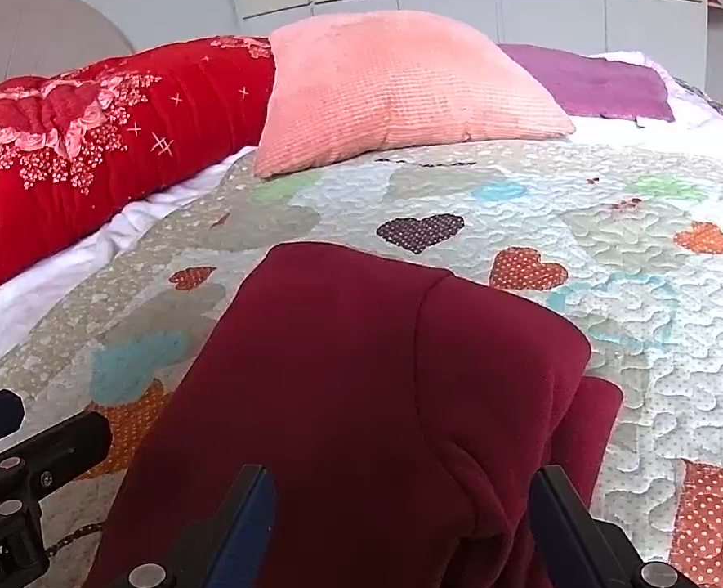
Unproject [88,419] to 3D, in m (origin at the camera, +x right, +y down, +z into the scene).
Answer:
(-0.096, 0.041, 0.154)

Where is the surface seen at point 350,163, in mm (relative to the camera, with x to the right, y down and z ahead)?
(-15, -163, 619)

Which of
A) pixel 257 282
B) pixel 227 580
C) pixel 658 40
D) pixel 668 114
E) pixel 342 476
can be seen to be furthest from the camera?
pixel 658 40

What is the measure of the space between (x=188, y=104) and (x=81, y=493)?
2.009ft

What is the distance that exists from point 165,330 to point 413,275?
0.745 ft

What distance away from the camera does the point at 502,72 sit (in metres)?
0.61

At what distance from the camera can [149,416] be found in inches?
12.03

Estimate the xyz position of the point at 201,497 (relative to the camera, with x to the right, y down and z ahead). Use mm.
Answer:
(-67, 82, 188)

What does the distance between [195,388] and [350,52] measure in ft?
1.80

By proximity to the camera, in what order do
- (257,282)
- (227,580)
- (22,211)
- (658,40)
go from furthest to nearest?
(658,40) > (22,211) > (257,282) > (227,580)

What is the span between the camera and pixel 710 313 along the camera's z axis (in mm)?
297

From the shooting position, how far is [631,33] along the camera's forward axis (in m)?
1.64

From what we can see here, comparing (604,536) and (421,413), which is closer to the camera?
(604,536)

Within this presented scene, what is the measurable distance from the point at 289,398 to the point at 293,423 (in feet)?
0.05

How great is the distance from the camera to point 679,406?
241 millimetres

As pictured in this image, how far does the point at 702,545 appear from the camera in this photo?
0.554ft

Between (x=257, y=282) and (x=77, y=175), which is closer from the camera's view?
(x=257, y=282)

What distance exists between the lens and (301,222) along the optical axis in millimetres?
523

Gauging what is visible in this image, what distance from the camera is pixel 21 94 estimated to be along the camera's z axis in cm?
63.1

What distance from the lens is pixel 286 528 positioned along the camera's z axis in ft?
0.55

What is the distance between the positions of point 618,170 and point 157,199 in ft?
2.08

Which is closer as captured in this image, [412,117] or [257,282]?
[257,282]

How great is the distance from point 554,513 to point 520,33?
215.5 cm
